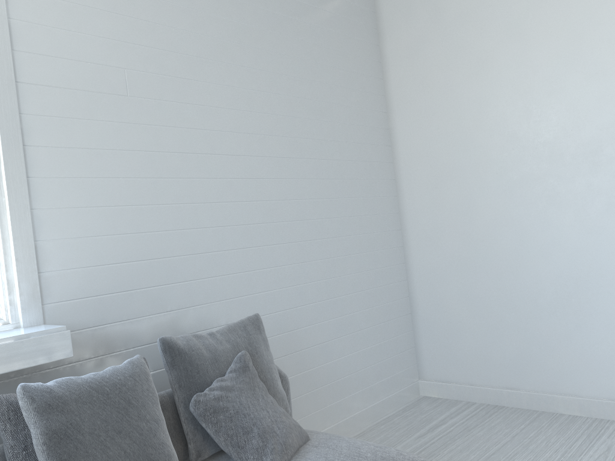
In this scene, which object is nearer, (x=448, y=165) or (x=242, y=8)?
(x=242, y=8)

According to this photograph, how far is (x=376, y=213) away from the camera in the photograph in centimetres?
443

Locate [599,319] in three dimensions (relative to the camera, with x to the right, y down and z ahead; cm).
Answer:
(200, 55, 365)

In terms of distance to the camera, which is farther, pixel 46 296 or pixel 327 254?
pixel 327 254

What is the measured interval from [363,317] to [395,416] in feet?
2.69

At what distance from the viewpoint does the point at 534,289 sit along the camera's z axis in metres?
3.94

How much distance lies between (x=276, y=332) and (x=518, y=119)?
2.34m

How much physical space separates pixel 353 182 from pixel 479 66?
1.30 metres

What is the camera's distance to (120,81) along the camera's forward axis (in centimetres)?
284

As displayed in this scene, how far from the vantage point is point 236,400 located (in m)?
2.37

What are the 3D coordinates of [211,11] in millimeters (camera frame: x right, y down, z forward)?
(-600, -1435, 3335)

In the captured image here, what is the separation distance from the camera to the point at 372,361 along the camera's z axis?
13.8 feet

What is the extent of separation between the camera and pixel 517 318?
4.04m

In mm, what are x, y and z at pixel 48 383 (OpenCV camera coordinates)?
(-959, 531, 1974)

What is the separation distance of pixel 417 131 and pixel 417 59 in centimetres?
59

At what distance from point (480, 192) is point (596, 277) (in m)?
1.02

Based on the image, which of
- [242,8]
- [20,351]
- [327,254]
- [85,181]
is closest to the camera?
[20,351]

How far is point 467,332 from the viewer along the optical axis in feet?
14.2

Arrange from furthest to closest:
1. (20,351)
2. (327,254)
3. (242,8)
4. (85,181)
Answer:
1. (327,254)
2. (242,8)
3. (85,181)
4. (20,351)

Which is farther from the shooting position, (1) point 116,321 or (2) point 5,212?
(1) point 116,321

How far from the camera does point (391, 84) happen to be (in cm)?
462

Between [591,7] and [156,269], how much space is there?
326 centimetres

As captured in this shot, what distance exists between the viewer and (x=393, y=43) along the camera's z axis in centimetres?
458
